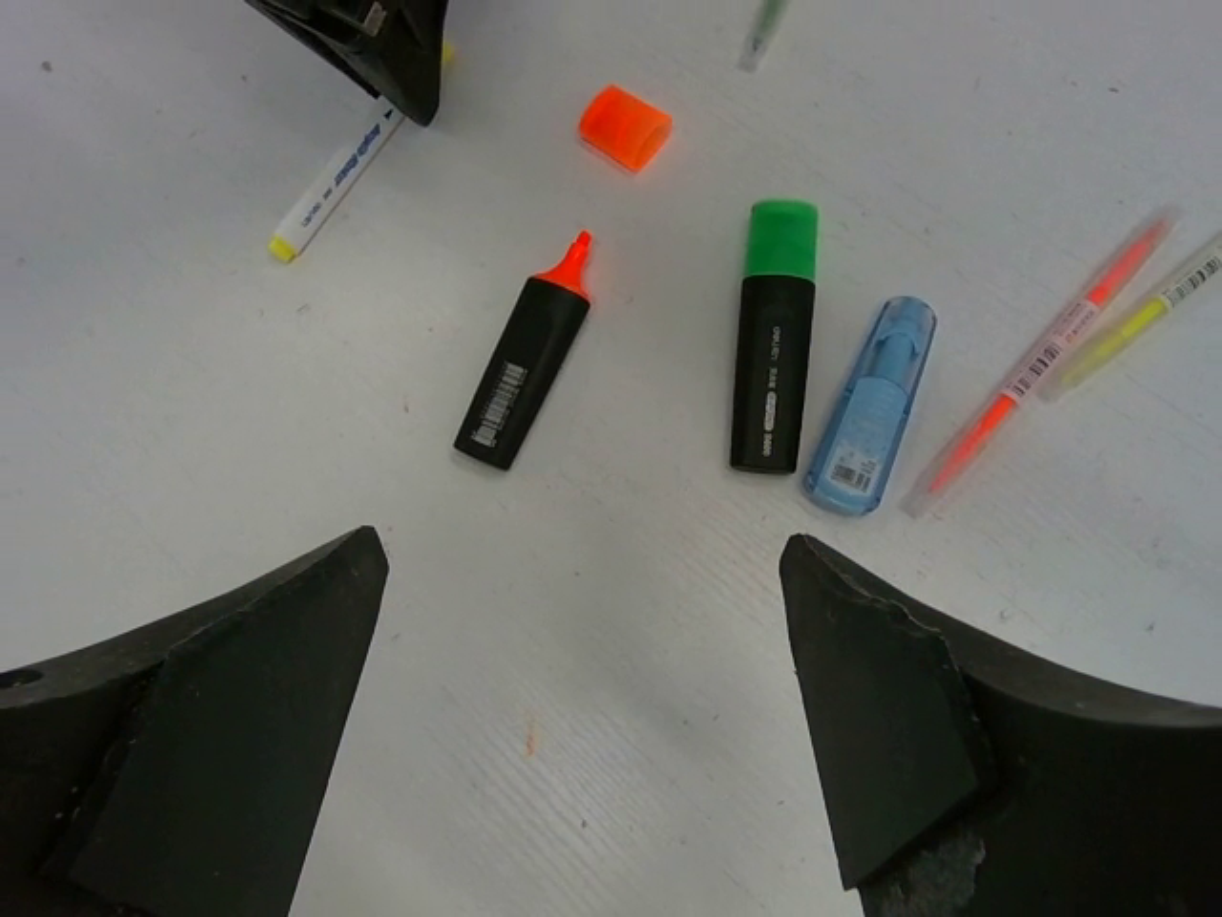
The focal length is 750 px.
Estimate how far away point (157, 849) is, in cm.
7.7
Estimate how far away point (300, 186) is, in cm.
33.0
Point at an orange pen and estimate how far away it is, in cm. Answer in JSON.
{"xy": [1066, 333], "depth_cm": 26.9}
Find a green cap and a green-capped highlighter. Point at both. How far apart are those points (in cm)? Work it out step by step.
Green cap: pixel (783, 243), depth ≈ 28.1 cm
Green-capped highlighter: pixel (778, 285), depth ≈ 27.7 cm
Difference across the image ≈ 1.7 cm
Depth difference = 28.1 − 27.7 = 0.4 cm
Total distance = √(difference across the image² + depth difference²) = √(1.7² + 0.4²) = 1.7 cm
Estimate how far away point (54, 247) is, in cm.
33.8
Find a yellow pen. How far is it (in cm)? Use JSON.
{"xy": [1190, 268], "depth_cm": 27.3}
